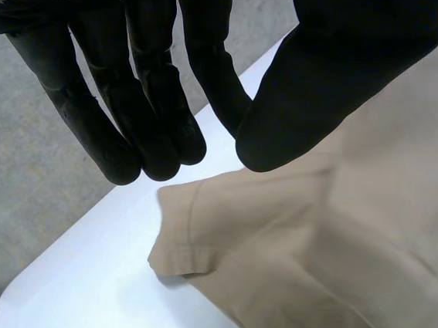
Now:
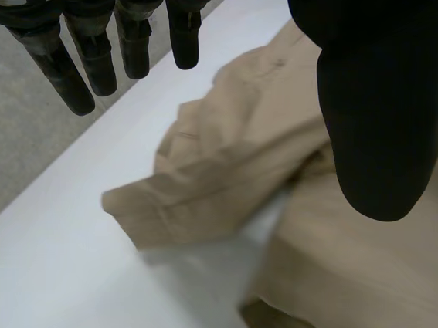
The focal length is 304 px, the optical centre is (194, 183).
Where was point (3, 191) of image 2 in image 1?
[91, 194]
